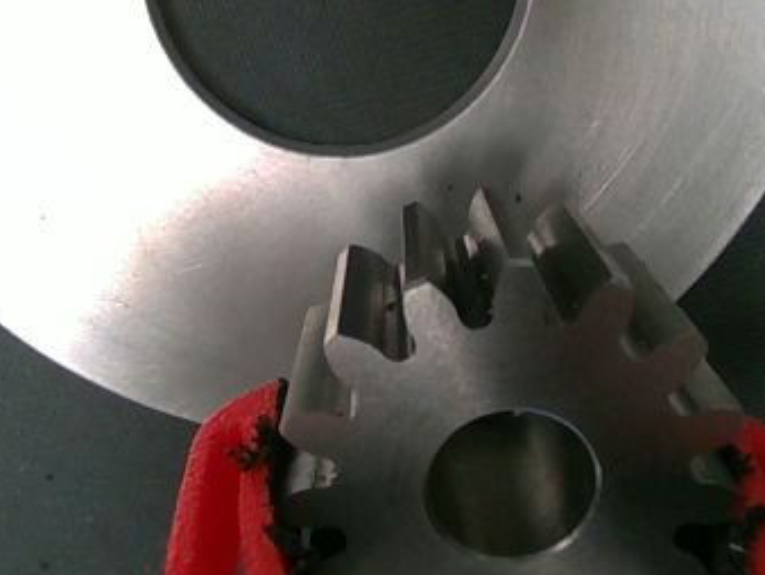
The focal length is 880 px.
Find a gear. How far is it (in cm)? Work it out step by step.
Pixel: (505, 499)
Edge pixels: (291, 388), (731, 493)
Span in the image = √((731 − 291)² + (493 − 388)²) = 452 px
Physical span ≈ 4.0 cm
Depth = focal length × physical span / span in the image = 880 × 4.0 / 452 = 7.8 cm
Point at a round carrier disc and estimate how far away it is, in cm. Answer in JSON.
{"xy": [152, 238], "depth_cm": 12.1}
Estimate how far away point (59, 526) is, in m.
0.14
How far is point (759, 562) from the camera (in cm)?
7.3
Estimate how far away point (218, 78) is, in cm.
12.0
